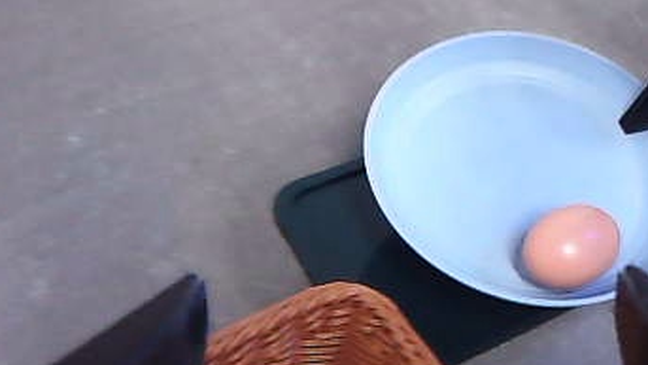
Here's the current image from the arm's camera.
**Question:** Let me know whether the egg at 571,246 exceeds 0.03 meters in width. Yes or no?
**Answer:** Yes.

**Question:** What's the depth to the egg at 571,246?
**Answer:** 51.4 centimeters.

